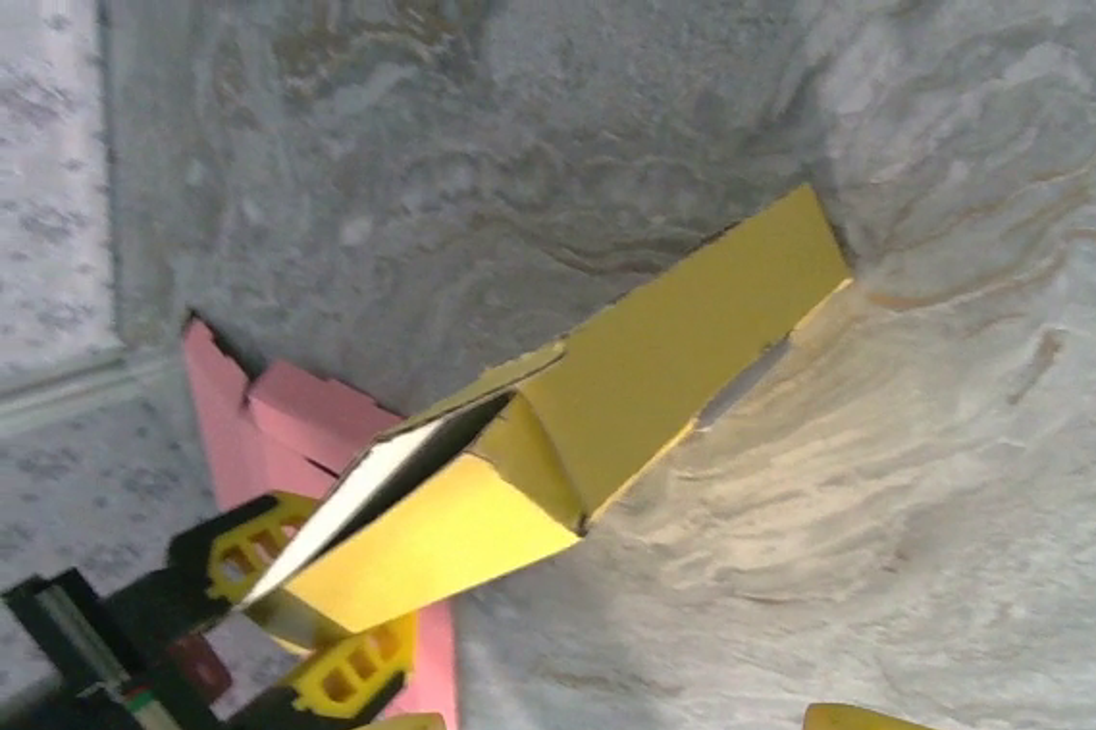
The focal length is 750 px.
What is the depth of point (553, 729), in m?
0.459
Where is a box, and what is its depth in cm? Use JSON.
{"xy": [490, 482], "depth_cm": 13.7}
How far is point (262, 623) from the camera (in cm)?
23.7
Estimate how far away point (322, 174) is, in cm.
38.5
